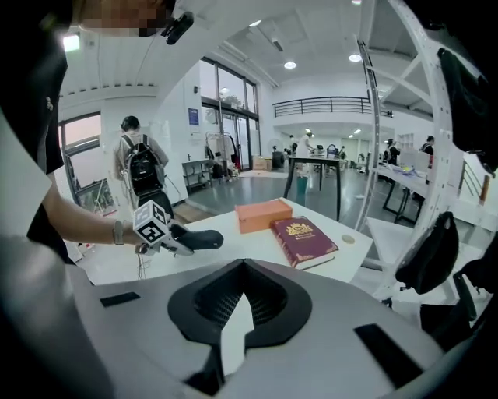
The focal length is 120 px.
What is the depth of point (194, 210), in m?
2.081
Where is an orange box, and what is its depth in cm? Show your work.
Position in the image: (264, 214)
Edge pixels: (237, 220), (292, 211)
Span in the image = sqrt((292 - 237)^2 + (220 - 211)^2) = 56 px
Actual span ≈ 24.5 cm
Distance = focal length * actual span / span in the image = 120 * 24.5 / 56 = 52.5 cm
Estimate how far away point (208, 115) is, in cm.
311.6
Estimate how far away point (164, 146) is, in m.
2.098
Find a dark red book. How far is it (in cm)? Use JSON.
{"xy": [305, 241], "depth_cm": 35.9}
